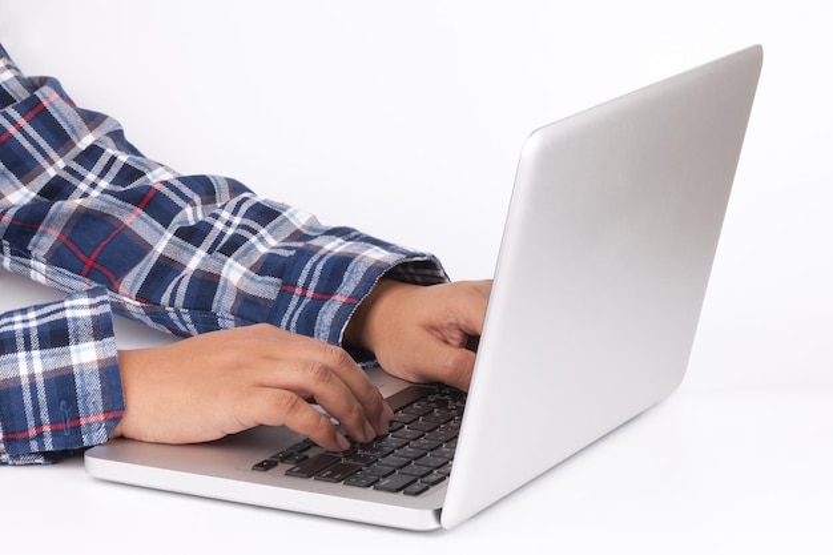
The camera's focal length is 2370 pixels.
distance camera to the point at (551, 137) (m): 1.3
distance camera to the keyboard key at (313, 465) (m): 1.4
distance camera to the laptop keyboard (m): 1.4
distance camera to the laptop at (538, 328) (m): 1.3
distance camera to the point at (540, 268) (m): 1.3
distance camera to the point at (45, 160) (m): 1.9
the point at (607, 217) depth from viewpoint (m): 1.4
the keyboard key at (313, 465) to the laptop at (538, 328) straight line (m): 0.2
